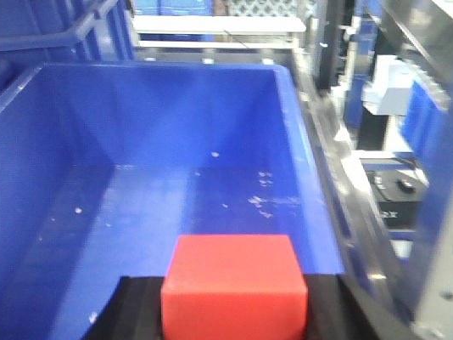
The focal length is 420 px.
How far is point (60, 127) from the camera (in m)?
0.630
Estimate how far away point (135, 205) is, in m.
0.603
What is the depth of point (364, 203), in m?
0.612
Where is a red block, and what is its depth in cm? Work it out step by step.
Position in the image: (234, 297)
Endpoints: (161, 320), (306, 320)
Span in the image = 306 - 161 = 145 px
Real span ≈ 3.3 cm
Depth = focal length × real span / span in the image = 420 × 3.3 / 145 = 9.6 cm
